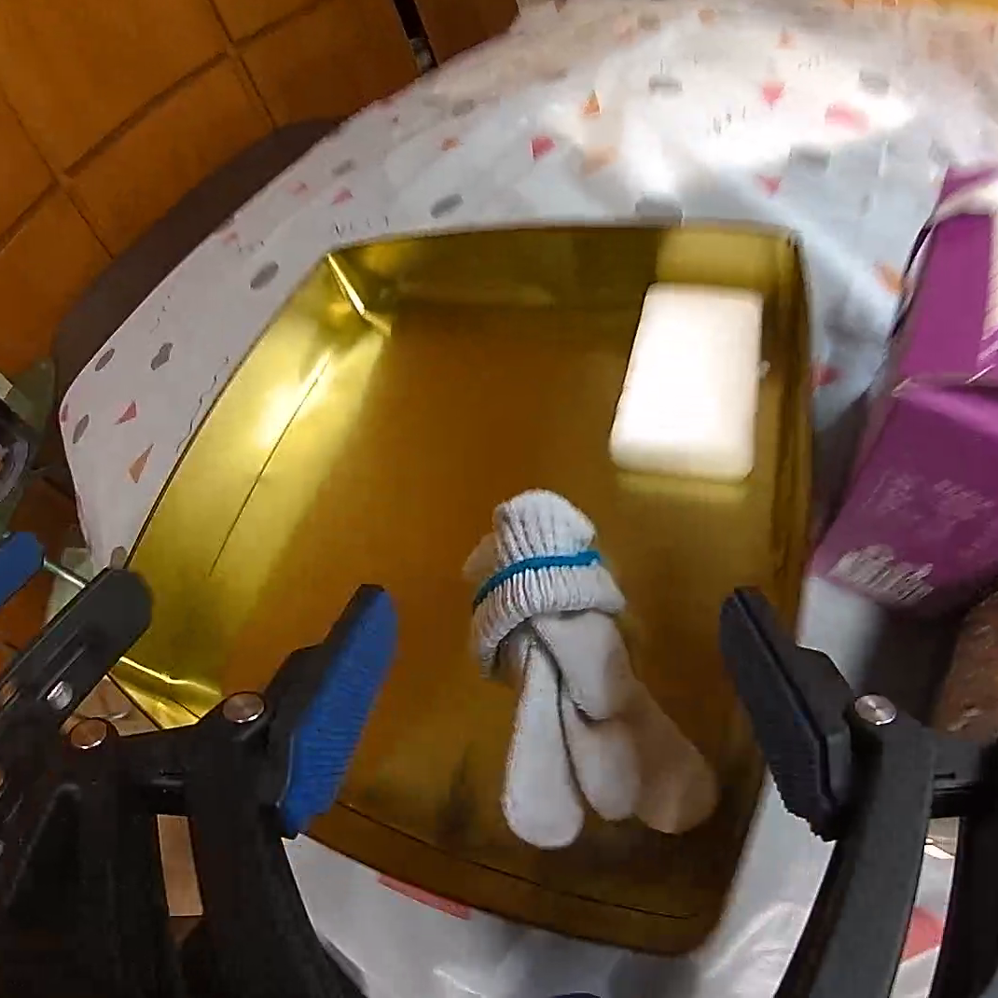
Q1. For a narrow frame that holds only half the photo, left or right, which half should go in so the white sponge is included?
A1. right

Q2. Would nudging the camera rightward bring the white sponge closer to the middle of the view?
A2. yes

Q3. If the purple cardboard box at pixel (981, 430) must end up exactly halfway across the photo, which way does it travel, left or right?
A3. left

